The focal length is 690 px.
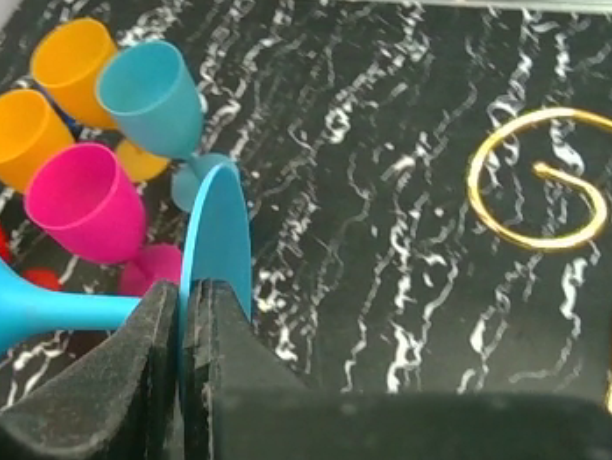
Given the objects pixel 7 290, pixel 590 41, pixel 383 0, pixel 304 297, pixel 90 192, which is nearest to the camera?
pixel 7 290

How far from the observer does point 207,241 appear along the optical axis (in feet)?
0.540

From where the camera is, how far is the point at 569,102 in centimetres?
65.9

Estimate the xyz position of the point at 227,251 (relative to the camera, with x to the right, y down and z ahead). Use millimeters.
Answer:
(-21, 6, 184)

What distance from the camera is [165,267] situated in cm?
66.2

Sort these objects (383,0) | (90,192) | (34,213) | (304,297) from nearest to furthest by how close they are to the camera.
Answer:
(34,213) < (90,192) < (304,297) < (383,0)

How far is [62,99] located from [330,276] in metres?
0.296

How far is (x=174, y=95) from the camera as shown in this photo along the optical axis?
560 millimetres

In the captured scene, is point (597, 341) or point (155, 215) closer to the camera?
point (597, 341)

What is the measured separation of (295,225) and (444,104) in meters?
0.190

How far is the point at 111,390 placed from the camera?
8.2 cm

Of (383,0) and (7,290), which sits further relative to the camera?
(383,0)

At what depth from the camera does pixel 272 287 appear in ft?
2.079

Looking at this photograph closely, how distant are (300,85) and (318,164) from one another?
0.368 ft

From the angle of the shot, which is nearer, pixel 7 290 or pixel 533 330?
pixel 7 290

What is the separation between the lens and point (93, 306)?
174 millimetres

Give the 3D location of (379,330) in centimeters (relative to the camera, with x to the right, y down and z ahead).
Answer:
(6.0, 8.4, 58.8)

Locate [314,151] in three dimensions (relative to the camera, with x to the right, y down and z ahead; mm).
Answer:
(7, -79, 701)

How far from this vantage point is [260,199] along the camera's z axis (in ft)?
2.256

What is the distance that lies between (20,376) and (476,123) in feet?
1.643

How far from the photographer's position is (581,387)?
53.1 cm

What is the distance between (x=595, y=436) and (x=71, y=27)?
0.678 meters
